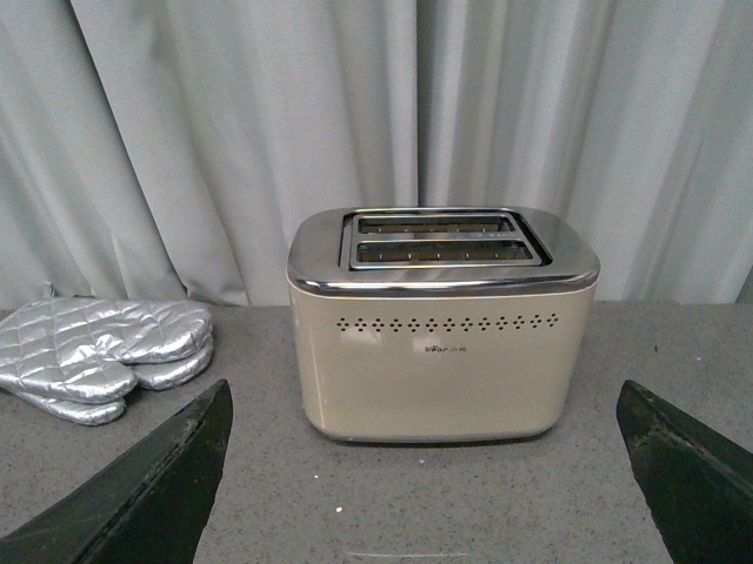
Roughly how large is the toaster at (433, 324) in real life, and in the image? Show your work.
Real size ≈ 23.2 cm
Endpoints: (294, 324), (585, 324)
Apparent size = 585 - 294 = 291 px
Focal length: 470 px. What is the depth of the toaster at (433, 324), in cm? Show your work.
Distance from the camera = focal length · real size / apparent size = 470 · 23.2 / 291 = 37.5 cm
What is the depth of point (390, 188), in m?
0.579
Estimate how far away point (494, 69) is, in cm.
54.6
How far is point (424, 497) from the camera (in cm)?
39.1
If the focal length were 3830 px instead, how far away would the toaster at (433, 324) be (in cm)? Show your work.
Distance from the camera = focal length · real size / apparent size = 3830 · 23.2 / 291 = 305.3 cm
